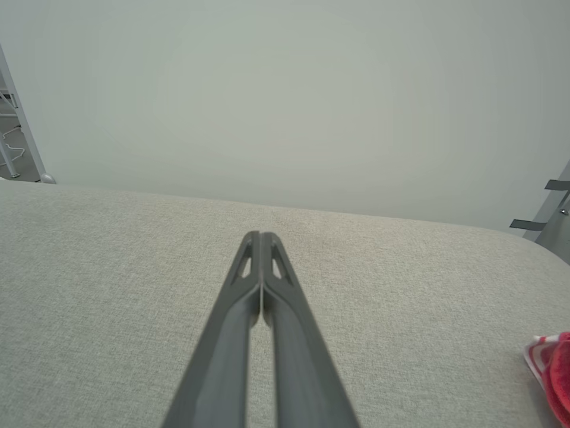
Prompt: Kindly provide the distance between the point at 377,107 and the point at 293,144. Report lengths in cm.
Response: Close to 15.1 cm.

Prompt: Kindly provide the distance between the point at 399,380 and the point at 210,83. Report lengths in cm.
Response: Close to 49.2 cm.

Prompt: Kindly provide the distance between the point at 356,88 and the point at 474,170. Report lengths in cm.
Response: Close to 26.1 cm.

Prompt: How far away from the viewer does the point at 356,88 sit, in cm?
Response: 48.6 cm from the camera.

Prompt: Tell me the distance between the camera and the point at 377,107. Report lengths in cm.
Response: Roughly 50.0 cm.

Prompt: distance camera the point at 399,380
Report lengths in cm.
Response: That's 22.1 cm.

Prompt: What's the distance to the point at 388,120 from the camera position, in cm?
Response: It's about 51.1 cm away.

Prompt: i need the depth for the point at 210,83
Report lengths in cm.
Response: The depth is 49.5 cm.

